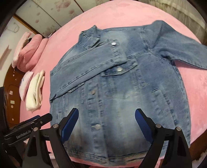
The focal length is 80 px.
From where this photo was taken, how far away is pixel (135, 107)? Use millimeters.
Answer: 227 millimeters.
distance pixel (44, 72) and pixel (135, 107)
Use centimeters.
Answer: 78.1 centimeters.
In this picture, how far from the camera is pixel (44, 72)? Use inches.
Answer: 23.0 inches.
